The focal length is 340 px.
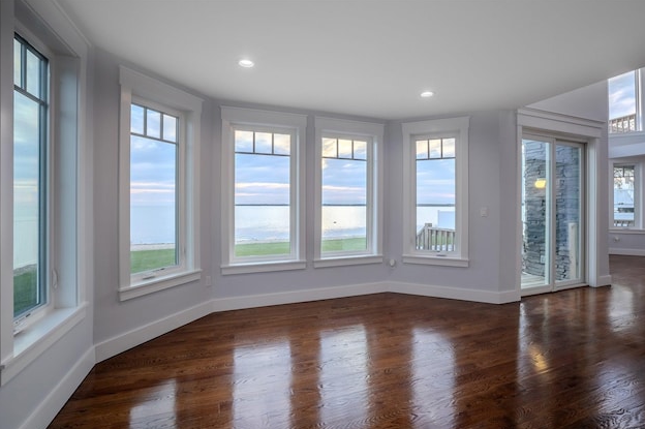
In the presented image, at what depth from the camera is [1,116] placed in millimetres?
1566

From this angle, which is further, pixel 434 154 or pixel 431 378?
pixel 434 154

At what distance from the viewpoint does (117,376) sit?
2459mm

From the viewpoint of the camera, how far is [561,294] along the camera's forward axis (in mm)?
4856

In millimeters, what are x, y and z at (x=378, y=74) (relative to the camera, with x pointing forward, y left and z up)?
(3174, -520, 1285)

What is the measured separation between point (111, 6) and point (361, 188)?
343 cm

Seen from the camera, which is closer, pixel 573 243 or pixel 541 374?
pixel 541 374

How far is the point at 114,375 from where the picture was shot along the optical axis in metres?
2.47

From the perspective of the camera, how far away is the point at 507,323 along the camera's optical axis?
11.9ft

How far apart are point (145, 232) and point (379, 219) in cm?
297

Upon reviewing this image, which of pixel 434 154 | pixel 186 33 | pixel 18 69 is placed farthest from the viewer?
pixel 434 154

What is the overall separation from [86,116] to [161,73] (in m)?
0.89

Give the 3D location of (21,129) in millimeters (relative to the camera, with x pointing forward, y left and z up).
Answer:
(1955, 1697, 478)

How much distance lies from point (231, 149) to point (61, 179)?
1.93 m

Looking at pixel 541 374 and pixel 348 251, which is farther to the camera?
pixel 348 251

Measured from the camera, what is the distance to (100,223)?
8.86 ft

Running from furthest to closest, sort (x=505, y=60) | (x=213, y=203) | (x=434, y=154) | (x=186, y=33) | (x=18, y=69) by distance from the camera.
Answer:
(x=434, y=154) > (x=213, y=203) > (x=505, y=60) > (x=186, y=33) > (x=18, y=69)

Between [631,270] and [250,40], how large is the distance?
26.8ft

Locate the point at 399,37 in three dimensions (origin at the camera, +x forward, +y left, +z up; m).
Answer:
(2.47, -0.55, 1.26)

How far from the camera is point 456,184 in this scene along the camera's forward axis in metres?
4.63

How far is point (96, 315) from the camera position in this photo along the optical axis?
267cm

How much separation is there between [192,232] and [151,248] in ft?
1.50

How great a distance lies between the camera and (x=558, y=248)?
5106 mm
